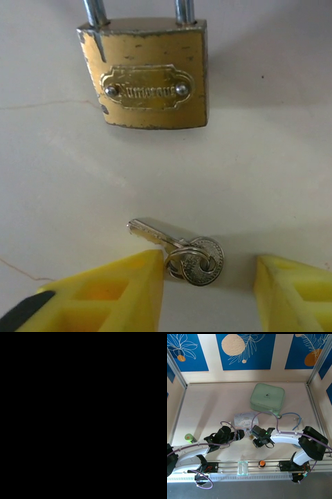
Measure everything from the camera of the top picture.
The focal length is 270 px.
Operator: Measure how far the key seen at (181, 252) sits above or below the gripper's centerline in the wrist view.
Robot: It's 0.6 cm up.
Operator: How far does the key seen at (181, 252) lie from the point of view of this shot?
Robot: I'd estimate 9.0 cm.
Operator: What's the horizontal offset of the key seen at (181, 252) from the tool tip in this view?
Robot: For the key seen at (181, 252): 1.0 cm left.
